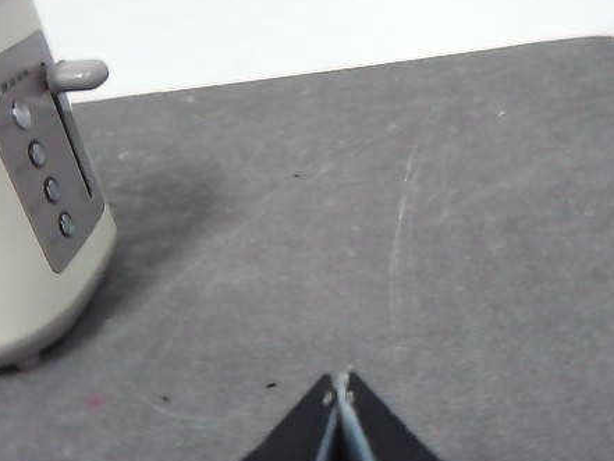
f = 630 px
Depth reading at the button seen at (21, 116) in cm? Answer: 33 centimeters.
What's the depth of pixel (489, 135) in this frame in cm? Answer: 53 centimeters.
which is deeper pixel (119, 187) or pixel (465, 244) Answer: Pixel (119, 187).
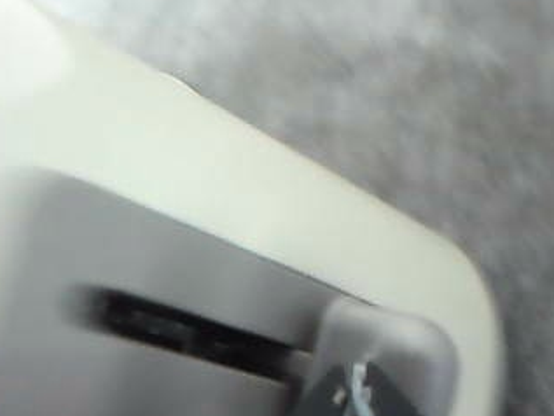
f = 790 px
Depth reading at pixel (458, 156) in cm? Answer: 26 centimeters.
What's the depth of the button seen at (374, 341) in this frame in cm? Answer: 16 centimeters.
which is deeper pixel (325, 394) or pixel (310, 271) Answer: Pixel (310, 271).
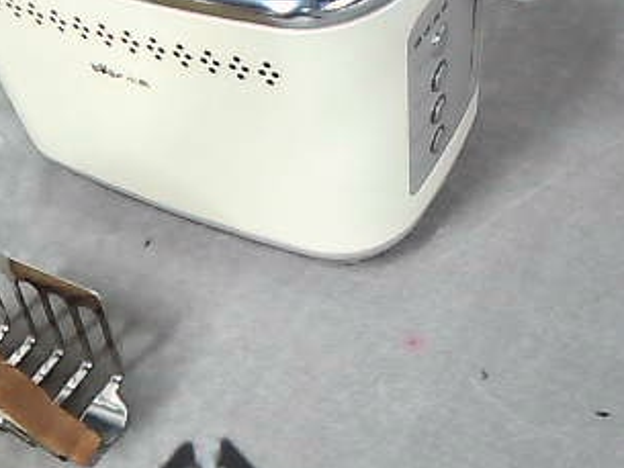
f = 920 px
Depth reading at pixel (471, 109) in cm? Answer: 50 centimeters.
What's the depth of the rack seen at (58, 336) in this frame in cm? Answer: 47 centimeters.
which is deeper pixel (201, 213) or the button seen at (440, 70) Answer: Pixel (201, 213).
